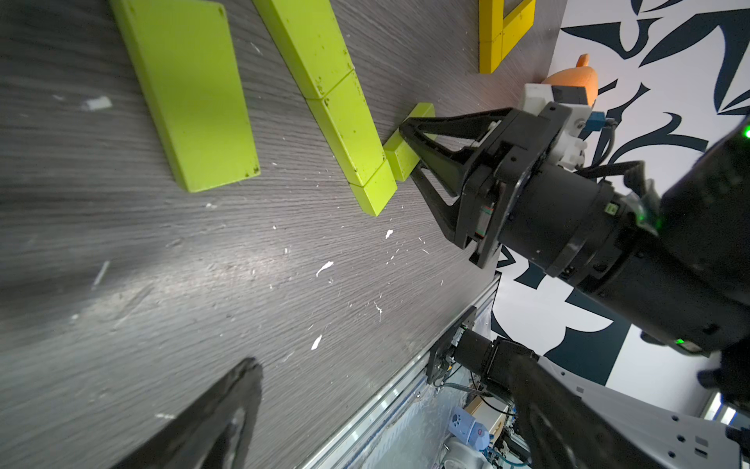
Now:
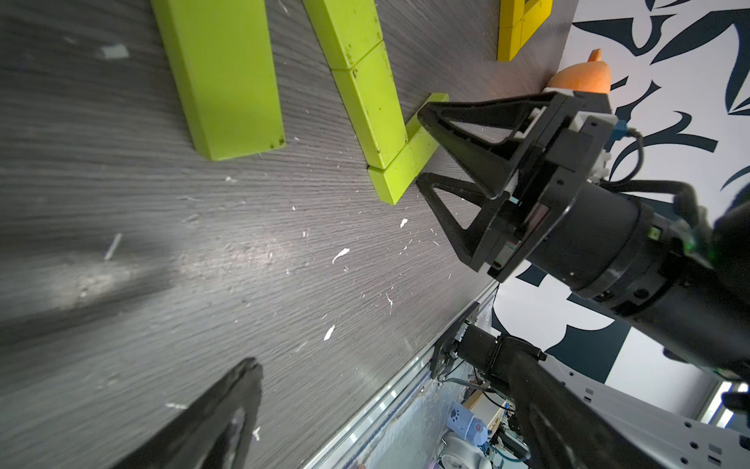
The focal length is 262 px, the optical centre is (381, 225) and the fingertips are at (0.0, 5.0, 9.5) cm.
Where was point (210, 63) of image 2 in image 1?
[184, 107]
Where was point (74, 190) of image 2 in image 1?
[65, 225]
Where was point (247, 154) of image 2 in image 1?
[223, 184]
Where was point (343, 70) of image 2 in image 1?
[316, 99]
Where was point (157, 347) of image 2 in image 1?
[145, 362]
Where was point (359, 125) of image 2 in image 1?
[335, 147]
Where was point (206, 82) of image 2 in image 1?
[179, 122]
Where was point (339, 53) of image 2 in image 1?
[310, 85]
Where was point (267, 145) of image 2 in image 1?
[242, 174]
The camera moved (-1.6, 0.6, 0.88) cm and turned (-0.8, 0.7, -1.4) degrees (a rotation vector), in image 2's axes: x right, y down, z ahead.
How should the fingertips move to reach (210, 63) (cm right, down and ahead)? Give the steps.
In image 1: (184, 107)
Lens distortion: small
Without the rotation = (184, 107) rotated by (0.8, -0.7, 1.4) degrees = (181, 97)
Shift in y = 97 - 63 = 34 px
Pixels from centre = 97 - 225 = -128 px
Depth = (focal length * move down - pixels from centre * move ahead) / shift = (262 * 0.6 - (-128) * 0.88) / 34 = (157.2 - (-112.64)) / 34 = 269.84 / 34 = 7.9 cm
Right of the camera ≈ -5.2 cm
Down from the camera ≈ -4.6 cm
Offset = (right, down, depth) - fingertips = (-5.2, -4.6, 7.9) - (0.0, 5.0, 9.5) = (-5.2, -9.6, -1.6) cm
Would closing now pinch that exact spot? no
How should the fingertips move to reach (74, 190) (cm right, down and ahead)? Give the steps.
In image 1: (65, 225)
Lens distortion: small
Without the rotation = (65, 225) rotated by (0.8, -0.7, 1.4) degrees = (57, 213)
Shift in y = 213 - 190 = 23 px
Pixels from centre = 213 - 225 = -12 px
Depth = (focal length * move down - pixels from centre * move ahead) / shift = (262 * 0.6 - (-12) * 0.88) / 23 = (157.2 - (-10.56)) / 23 = 167.76 / 23 = 7.3 cm
Right of the camera = (x - centre x) * depth / focal length = (74 - 381) * 7.3 / 262 = -8.6 cm
Down from the camera = (y - centre y) * depth / focal length = (190 - 225) * 7.3 / 262 = -1.0 cm
Offset = (right, down, depth) - fingertips = (-8.6, -1.0, 7.3) - (0.0, 5.0, 9.5) = (-8.6, -6.0, -2.2) cm
Would closing now pinch that exact spot? no
